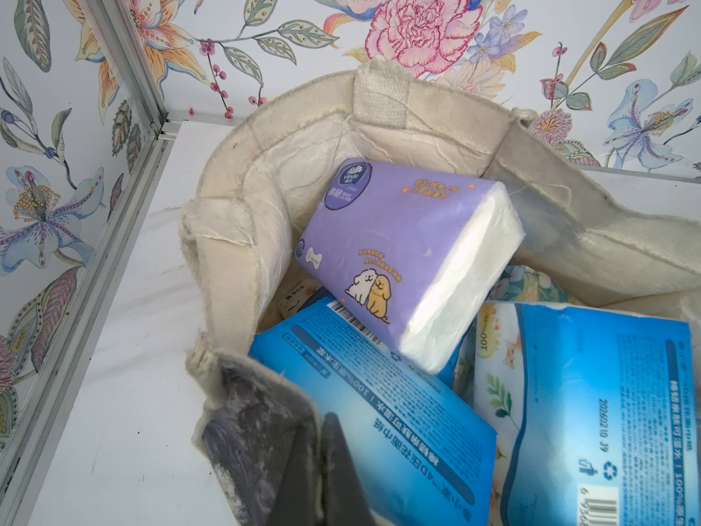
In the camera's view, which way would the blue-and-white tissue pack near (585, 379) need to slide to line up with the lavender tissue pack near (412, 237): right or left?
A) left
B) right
A
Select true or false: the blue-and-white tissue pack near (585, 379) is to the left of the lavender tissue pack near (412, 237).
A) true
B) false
B
